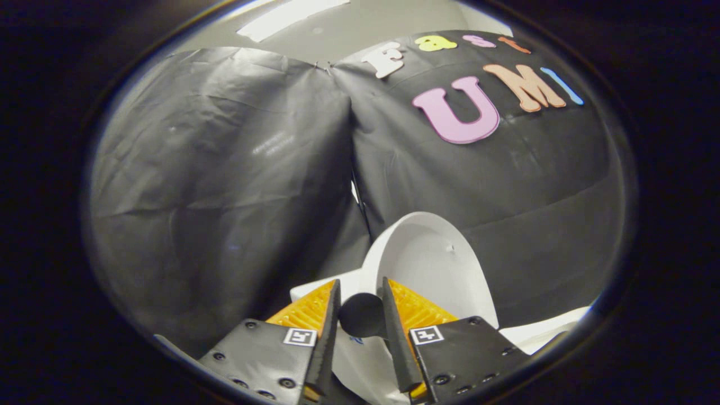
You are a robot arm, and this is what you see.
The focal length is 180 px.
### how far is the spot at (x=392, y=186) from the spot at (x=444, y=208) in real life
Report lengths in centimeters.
20.4 cm

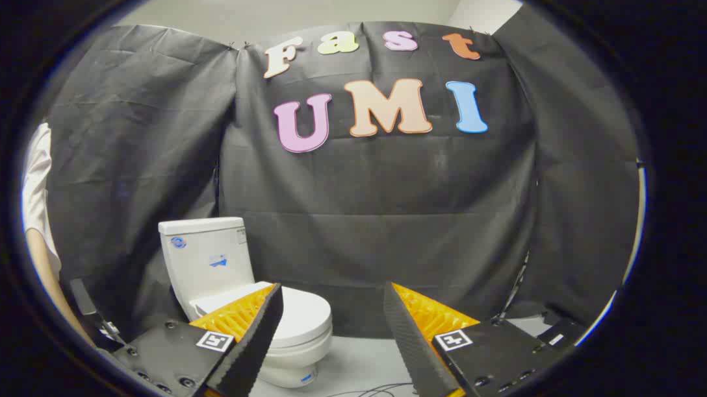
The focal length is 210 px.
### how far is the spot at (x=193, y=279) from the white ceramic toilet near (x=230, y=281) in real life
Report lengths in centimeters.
16.7 cm

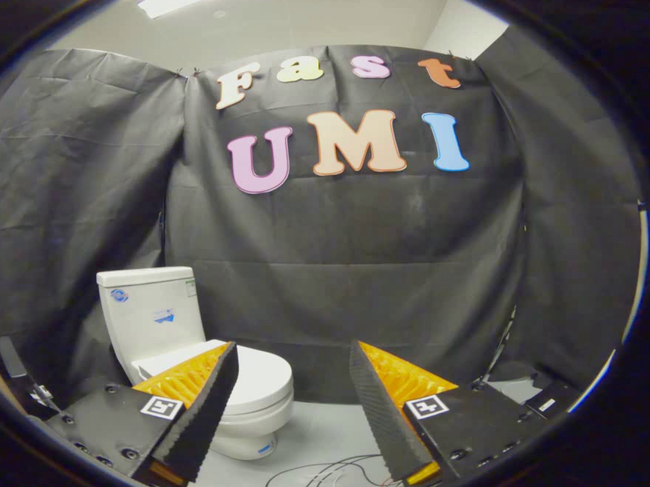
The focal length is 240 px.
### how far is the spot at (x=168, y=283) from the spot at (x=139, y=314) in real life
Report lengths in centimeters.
15.8 cm

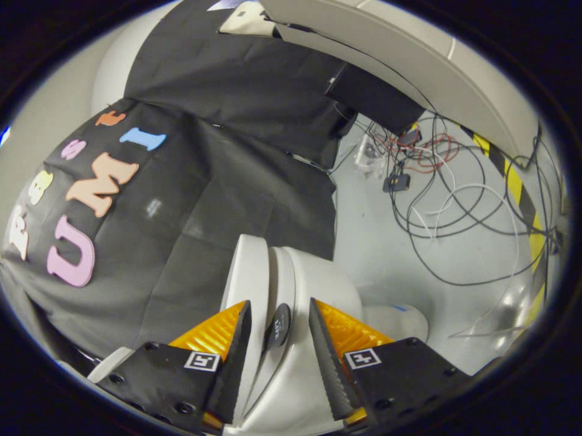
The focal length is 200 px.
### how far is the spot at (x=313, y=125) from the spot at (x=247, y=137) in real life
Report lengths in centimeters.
39.9 cm

